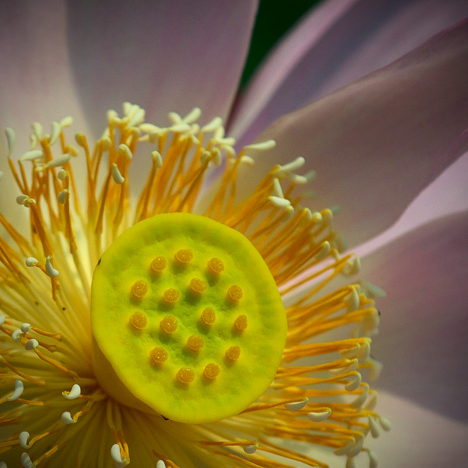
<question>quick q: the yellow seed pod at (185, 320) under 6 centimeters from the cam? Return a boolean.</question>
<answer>False</answer>
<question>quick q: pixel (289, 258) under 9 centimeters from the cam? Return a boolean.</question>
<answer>False</answer>
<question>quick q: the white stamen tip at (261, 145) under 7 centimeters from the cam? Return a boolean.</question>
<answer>False</answer>
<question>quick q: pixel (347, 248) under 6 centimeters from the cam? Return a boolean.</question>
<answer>False</answer>
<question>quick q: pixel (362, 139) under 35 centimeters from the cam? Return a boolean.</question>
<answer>True</answer>
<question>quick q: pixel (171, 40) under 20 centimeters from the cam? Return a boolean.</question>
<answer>True</answer>
